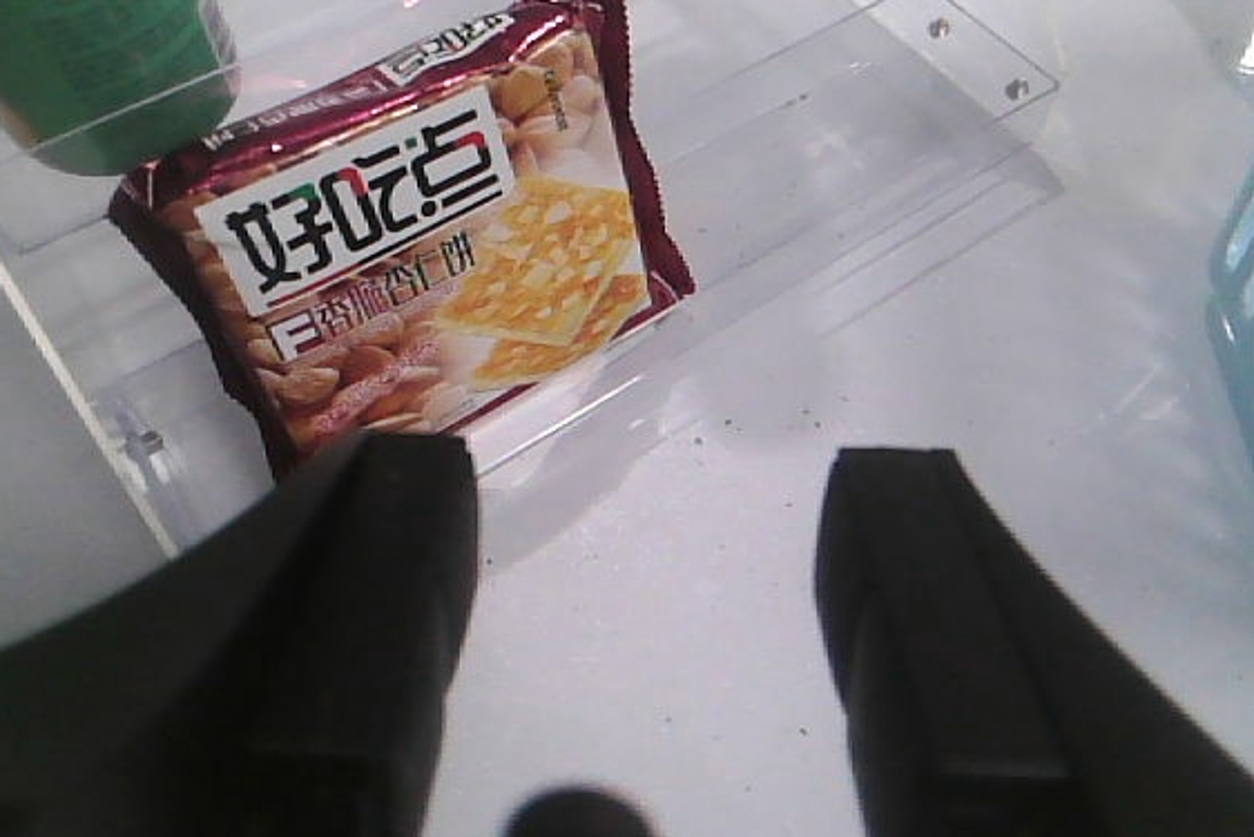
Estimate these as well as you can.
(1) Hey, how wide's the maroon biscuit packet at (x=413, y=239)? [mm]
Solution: roughly 137 mm
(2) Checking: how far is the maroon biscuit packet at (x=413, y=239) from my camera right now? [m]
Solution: About 0.30 m from the camera.
